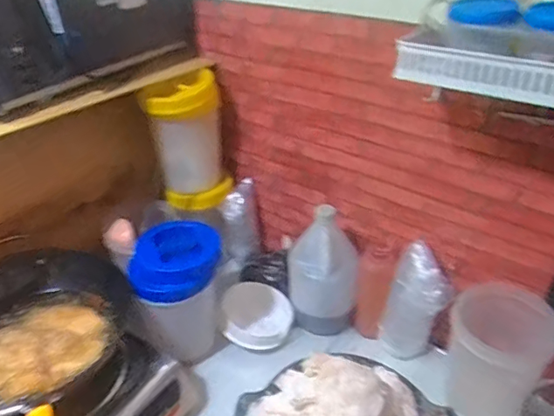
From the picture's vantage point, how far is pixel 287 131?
1045 millimetres

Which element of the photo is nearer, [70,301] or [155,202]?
[70,301]

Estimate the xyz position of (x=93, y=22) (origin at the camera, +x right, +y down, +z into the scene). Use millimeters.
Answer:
(-315, -319, 848)

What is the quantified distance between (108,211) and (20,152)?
22.1 centimetres

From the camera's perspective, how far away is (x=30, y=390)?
0.788 meters

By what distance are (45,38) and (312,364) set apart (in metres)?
0.714

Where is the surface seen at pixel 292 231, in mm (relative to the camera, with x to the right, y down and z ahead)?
(37, 56, 1183)

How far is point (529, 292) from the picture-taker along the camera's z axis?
830 mm

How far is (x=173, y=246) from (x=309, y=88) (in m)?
0.403

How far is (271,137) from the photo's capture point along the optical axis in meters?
1.070

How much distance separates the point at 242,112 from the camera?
1.076 m

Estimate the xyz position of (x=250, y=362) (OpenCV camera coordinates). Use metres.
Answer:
(-0.057, 0.329, 1.052)

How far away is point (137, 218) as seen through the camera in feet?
3.667

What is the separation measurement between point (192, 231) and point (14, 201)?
0.348m

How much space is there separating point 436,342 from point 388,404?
0.224m

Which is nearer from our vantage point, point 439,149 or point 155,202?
point 439,149

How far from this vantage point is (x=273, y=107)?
1035 millimetres

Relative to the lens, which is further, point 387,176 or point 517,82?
point 387,176

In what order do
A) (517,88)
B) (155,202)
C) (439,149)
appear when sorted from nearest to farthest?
(517,88) < (439,149) < (155,202)

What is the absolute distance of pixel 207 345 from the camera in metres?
1.031

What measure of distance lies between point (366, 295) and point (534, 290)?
0.321 meters

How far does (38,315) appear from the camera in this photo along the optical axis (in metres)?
0.927

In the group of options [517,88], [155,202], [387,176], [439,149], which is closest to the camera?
[517,88]
